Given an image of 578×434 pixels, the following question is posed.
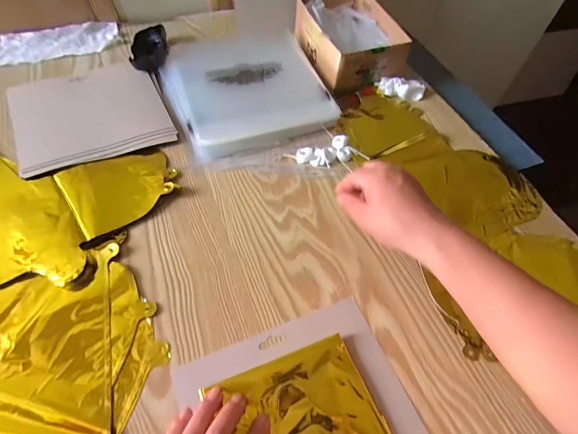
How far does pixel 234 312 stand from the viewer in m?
0.365

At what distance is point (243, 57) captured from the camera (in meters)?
0.590

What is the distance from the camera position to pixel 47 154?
0.471 metres

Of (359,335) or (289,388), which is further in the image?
(359,335)

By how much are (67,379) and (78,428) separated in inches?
1.71

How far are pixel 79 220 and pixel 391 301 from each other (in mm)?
363

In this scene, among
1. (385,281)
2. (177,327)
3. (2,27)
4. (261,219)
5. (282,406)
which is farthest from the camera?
(2,27)

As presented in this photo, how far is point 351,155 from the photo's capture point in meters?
0.492

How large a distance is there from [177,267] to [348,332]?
7.66 inches

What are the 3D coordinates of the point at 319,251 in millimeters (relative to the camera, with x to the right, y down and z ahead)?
(36, 39, 410)

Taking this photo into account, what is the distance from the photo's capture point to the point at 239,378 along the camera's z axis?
32.2 centimetres

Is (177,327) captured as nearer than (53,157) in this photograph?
Yes

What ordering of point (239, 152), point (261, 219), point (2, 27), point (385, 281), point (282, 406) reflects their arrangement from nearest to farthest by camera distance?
point (282, 406) < point (385, 281) < point (261, 219) < point (239, 152) < point (2, 27)

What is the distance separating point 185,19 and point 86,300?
0.581 meters

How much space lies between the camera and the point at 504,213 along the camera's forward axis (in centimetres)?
46.2

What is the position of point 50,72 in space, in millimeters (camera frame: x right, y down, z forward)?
(-392, -237, 583)

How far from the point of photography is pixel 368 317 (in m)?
0.367

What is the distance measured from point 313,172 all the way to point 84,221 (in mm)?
285

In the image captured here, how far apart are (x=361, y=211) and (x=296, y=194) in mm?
125

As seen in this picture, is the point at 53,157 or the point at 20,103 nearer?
the point at 53,157

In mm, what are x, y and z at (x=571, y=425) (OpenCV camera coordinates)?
(206, 152, 259)

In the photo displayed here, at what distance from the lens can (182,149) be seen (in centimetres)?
48.8

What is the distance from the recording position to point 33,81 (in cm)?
56.6
